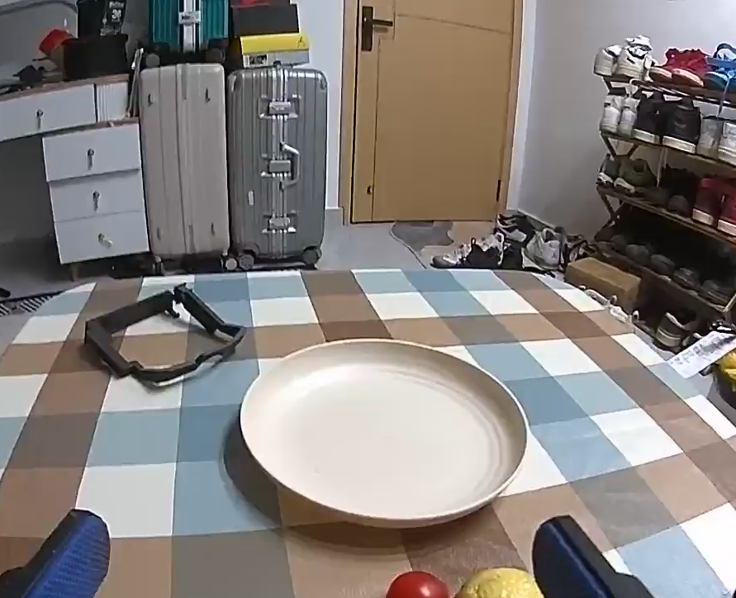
Is pixel column 453, row 310 more remote from the camera than pixel column 97, row 87? Format: JSON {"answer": false}
For my depth test, please say which of pixel column 620, row 239 and pixel column 516, row 206 is the farther object. Format: JSON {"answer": "pixel column 516, row 206"}
Tell me which of pixel column 11, row 244 and pixel column 688, row 222 sits nearer to the lens. Format: JSON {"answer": "pixel column 688, row 222"}
Checking: how far is pixel column 439, row 136 from my camera right now in feet? No need to be exact. Format: JSON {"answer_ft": 8}
From pixel column 11, row 244, how far is pixel column 620, row 239 in feet? No need to be exact. Format: JSON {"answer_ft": 9}
